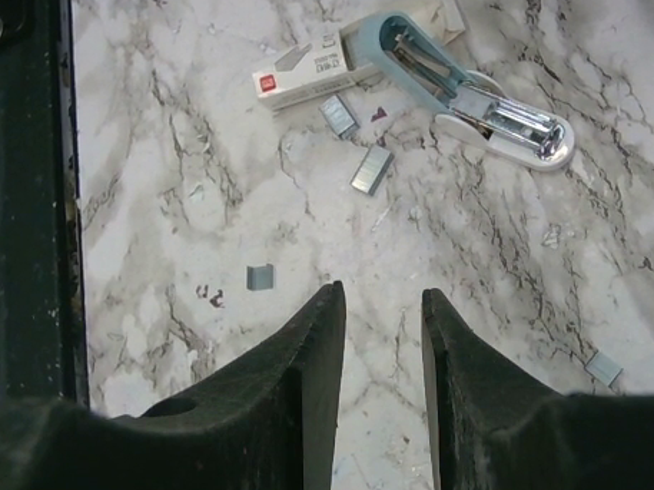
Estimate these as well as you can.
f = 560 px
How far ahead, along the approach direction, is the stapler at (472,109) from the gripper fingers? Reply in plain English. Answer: About 137 mm along the axis.
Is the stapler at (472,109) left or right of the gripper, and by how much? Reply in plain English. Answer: From here, 41 mm right.
